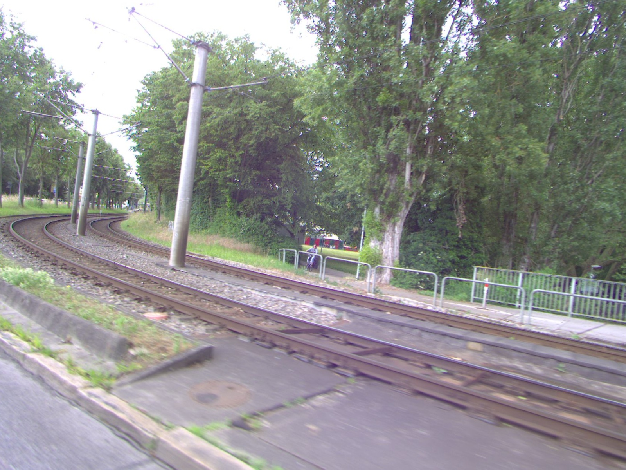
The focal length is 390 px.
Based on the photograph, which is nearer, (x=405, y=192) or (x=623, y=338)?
(x=623, y=338)

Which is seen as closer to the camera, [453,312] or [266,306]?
[266,306]

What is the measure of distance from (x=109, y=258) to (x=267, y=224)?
15343 millimetres

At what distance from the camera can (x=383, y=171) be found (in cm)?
1564

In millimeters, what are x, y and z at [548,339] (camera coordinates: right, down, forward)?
(4974, 2128, 8276)

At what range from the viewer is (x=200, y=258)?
16457 millimetres

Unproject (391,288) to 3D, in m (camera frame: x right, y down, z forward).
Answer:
(3.01, 1.97, 14.95)

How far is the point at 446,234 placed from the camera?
60.0 feet

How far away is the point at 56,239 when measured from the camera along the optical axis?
1816 cm

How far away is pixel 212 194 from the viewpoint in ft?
97.6

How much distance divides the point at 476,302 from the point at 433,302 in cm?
289

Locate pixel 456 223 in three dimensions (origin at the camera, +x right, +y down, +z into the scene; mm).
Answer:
(6541, -506, 17961)

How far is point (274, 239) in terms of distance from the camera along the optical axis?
1060 inches

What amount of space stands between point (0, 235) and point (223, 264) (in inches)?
344

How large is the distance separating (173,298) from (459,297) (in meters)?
10.1

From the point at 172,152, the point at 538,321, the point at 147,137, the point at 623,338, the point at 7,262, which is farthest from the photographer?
the point at 172,152

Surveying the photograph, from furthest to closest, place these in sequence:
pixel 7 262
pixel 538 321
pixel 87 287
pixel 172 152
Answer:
pixel 172 152 → pixel 538 321 → pixel 7 262 → pixel 87 287

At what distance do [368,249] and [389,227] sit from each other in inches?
45.9

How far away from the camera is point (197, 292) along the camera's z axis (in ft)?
27.0

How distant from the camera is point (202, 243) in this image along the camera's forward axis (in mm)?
21630

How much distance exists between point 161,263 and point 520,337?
9766 mm

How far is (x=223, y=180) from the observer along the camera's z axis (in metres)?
25.4

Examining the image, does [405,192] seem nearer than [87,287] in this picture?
No
